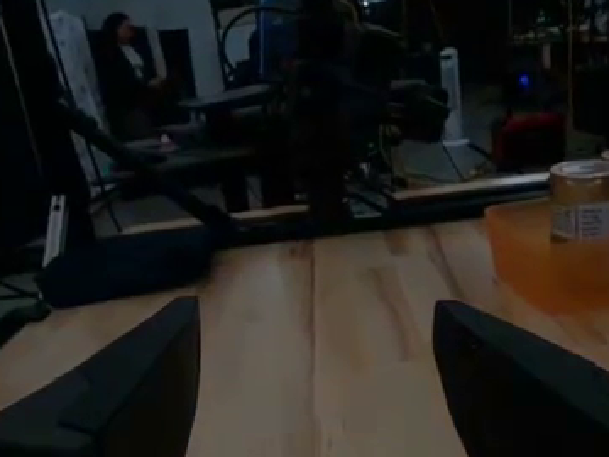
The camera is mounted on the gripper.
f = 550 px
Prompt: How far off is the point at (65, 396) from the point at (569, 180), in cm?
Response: 50.8 centimeters.

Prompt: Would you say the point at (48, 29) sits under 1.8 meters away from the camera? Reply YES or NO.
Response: YES.

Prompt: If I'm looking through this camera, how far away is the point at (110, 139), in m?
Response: 0.738 meters.

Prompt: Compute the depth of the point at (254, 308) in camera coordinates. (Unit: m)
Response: 0.581 meters.

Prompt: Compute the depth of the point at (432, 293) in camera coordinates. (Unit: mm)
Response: 562 millimeters.

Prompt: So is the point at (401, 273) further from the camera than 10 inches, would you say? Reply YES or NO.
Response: YES.

